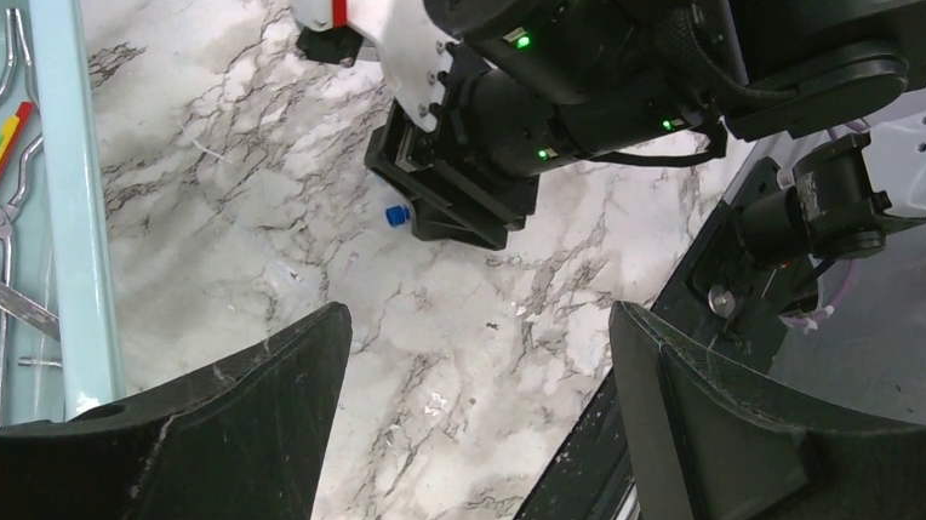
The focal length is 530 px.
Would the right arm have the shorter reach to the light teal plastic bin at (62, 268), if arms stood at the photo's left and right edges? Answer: No.
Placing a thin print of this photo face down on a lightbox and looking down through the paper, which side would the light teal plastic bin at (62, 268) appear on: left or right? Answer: Right.
